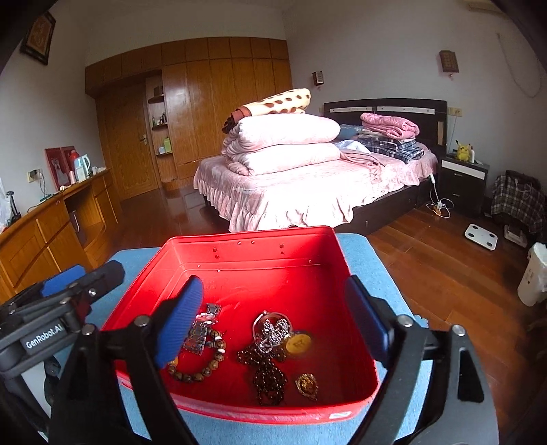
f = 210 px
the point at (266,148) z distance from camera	105.8 cm.
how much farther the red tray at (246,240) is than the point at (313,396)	16.1 cm.
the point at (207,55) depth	244.8 cm.
